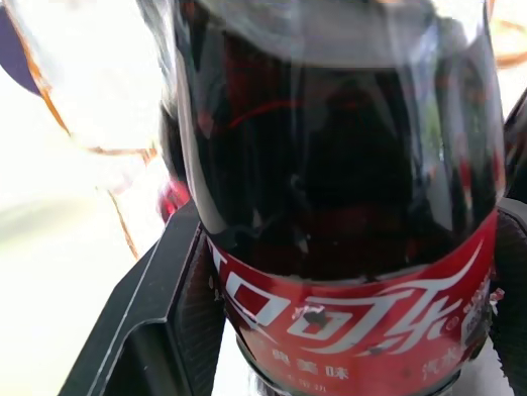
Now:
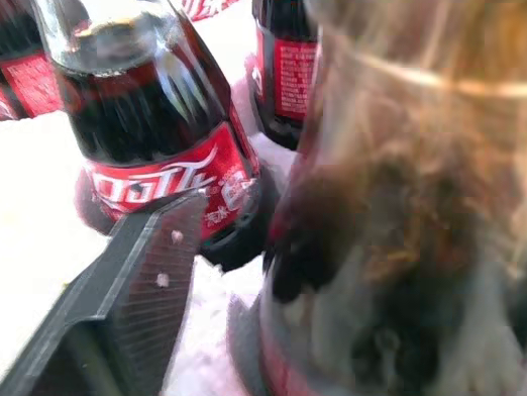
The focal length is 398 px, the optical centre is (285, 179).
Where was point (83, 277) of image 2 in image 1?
on the gripper
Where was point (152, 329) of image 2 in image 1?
on the gripper
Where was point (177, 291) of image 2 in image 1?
on the gripper
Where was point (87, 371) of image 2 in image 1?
on the gripper
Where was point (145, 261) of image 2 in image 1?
on the gripper
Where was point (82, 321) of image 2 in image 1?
on the gripper
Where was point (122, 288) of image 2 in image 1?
on the gripper
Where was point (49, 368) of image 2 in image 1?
on the gripper
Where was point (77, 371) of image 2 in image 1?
on the gripper
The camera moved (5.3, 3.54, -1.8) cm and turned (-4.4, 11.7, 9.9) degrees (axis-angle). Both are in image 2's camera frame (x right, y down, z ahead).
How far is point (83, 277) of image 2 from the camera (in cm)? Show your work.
Match in image 1: it moves with the camera, so can't triangulate
Depth ≈ 6.3 cm
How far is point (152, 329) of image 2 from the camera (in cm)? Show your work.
Match in image 1: it moves with the camera, so can't triangulate
Depth ≈ 6.9 cm
